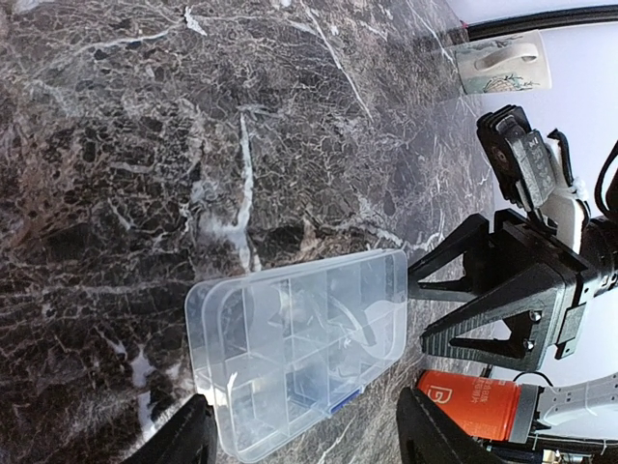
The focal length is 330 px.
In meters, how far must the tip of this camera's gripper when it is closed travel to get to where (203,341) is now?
0.040

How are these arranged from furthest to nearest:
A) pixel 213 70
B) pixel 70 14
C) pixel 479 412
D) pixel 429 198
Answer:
pixel 429 198
pixel 479 412
pixel 213 70
pixel 70 14

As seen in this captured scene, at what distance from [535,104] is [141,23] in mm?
749

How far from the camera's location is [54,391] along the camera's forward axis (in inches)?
2.67

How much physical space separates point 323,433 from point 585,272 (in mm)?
171

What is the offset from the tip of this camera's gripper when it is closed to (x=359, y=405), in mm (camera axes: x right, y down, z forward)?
(35, 54, 94)

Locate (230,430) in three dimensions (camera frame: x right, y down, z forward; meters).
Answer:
(-0.024, 0.067, 0.097)

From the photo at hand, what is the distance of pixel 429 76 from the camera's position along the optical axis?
300mm

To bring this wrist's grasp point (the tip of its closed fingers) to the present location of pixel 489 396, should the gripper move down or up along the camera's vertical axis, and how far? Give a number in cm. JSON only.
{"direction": "down", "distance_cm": 7.7}

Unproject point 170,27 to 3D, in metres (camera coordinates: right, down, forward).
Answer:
(-0.046, -0.073, 0.096)

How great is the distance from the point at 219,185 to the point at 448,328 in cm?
13.0

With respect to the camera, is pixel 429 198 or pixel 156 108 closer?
pixel 156 108

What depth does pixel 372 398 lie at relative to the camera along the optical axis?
19.9 centimetres

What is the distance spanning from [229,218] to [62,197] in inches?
2.32

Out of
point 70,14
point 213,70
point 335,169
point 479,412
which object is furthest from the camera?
point 479,412

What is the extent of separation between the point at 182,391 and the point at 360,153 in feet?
0.500

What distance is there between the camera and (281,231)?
138mm

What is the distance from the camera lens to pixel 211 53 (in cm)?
11.0

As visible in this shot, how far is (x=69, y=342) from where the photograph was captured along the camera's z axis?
0.073 meters

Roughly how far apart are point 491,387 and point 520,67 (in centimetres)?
40.8

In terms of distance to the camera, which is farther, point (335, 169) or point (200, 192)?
point (335, 169)

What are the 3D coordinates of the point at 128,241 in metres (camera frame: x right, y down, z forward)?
(-0.051, 0.002, 0.089)

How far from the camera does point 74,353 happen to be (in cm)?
7.4

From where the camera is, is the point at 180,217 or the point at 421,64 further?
the point at 421,64

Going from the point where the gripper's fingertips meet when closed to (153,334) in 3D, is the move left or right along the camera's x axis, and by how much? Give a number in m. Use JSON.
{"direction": "left", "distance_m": 0.049}

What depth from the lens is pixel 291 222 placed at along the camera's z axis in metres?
0.142

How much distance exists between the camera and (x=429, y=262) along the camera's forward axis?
20.7cm
